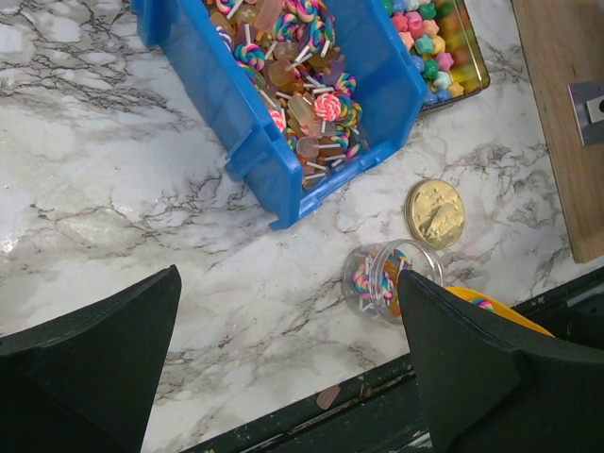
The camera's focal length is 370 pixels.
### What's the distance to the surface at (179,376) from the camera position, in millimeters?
309 mm

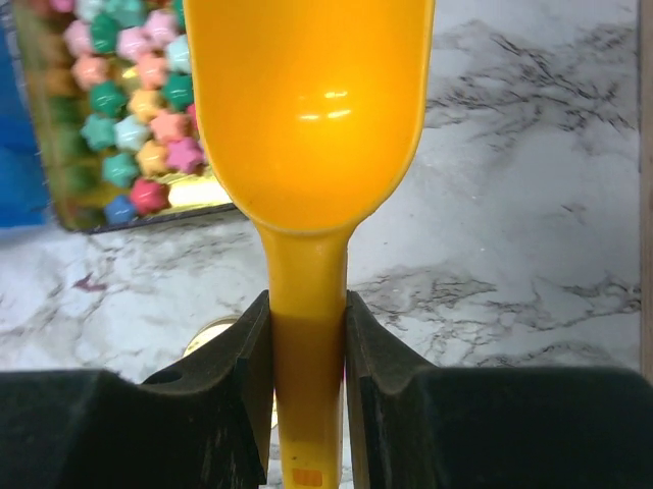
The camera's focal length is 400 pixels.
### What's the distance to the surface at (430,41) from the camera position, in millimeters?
94 mm

